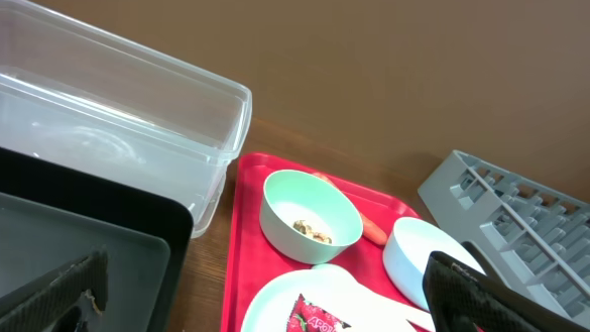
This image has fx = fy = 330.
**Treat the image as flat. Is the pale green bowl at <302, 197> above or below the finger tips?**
In the image, the pale green bowl at <302, 197> is above the finger tips.

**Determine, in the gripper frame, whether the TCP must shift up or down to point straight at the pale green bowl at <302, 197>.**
Move the gripper down.

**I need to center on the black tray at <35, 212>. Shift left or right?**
Left, I think.

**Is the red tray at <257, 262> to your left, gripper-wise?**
yep

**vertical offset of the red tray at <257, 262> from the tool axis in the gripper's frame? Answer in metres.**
Go 0.170 m down.

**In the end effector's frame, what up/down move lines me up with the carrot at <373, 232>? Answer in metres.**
It's 0.206 m down in the gripper's frame.

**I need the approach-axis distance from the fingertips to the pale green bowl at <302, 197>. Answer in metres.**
Something like 0.279 m.

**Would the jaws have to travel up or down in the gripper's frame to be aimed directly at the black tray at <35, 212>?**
Go down.

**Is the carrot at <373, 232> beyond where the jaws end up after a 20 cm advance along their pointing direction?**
yep

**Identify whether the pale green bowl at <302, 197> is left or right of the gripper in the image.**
Going by the photo, right.

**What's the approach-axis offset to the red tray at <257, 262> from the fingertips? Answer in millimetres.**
Still 173 mm.

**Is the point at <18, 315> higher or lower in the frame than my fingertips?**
The point at <18, 315> is lower in the frame.

